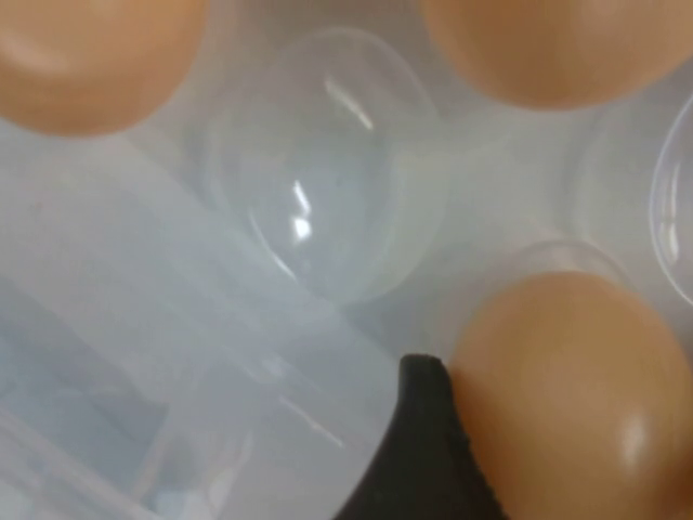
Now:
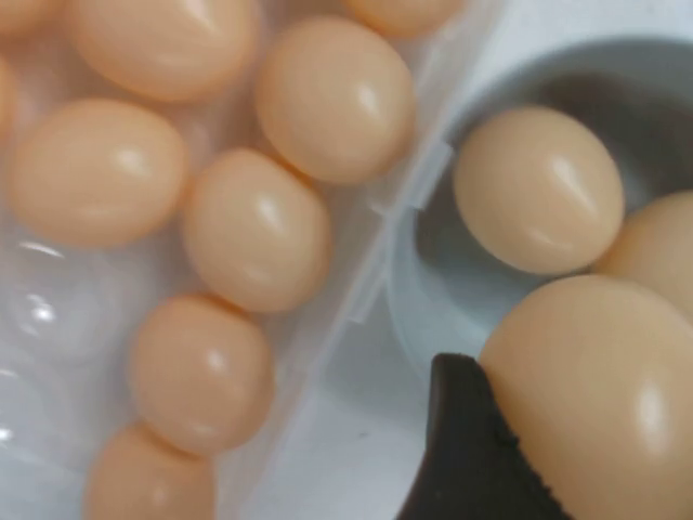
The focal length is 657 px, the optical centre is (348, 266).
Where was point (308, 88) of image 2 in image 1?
out of view
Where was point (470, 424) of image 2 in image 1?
on the gripper
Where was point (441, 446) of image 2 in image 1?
on the gripper
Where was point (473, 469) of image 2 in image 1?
on the gripper
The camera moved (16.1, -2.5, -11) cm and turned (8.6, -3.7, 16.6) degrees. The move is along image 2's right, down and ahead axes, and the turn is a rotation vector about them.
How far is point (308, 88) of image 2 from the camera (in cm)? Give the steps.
In image 1: out of view, so can't triangulate
Estimated depth ≈ 18.0 cm
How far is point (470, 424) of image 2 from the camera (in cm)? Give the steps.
In image 1: it moves with the camera, so can't triangulate
Estimated depth ≈ 8.8 cm
